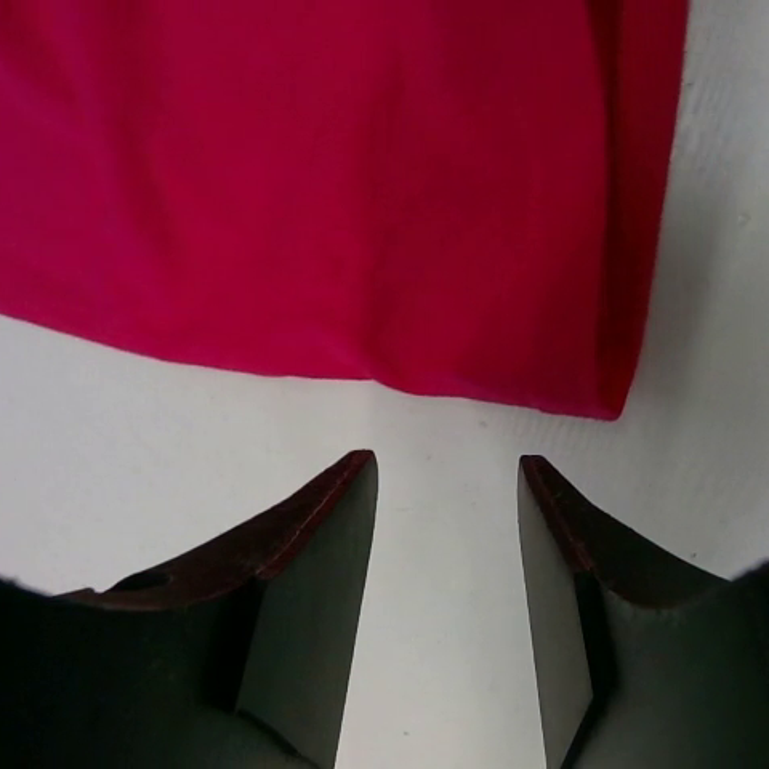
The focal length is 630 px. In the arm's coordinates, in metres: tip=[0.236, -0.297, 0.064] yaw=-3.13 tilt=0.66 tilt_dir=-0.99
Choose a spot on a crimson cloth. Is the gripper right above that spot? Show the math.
Crimson cloth: at (402, 193)
Where the gripper would land: (509, 404)
Gap right in the image ≈ -0.028 m
Gap up in the image ≈ 0.060 m
Image right, in the arm's axes = (cos(yaw), sin(yaw)) = (cos(-3.13), sin(-3.13)) = (-1.000, -0.012)
Image up, in the arm's axes = (-sin(yaw), cos(yaw)) = (0.012, -1.000)
Move = gap right × image right + gap up × image up = -0.028 × (-1.000, -0.012) + 0.060 × (0.012, -1.000) = (0.029, -0.060) m
New position = tip + move = (0.236, -0.297) + (0.029, -0.060) = (0.265, -0.357) m
Distance to move = √(0.029² + (-0.060)²) = 0.067 m
Lined up (within 0.02 m)? 0.067 ≥ 0.02, so no
